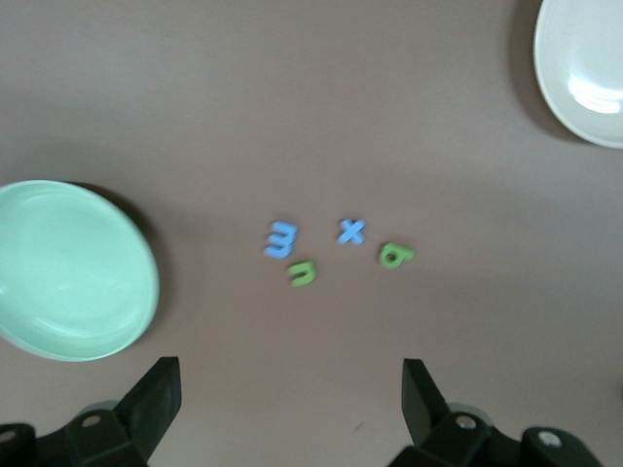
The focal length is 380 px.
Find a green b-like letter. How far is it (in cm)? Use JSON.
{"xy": [392, 255], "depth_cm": 40.3}
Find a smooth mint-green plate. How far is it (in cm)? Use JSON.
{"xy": [79, 272], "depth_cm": 40.5}
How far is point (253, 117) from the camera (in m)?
0.364
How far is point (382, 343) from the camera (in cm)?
43.3
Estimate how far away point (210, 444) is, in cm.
47.4
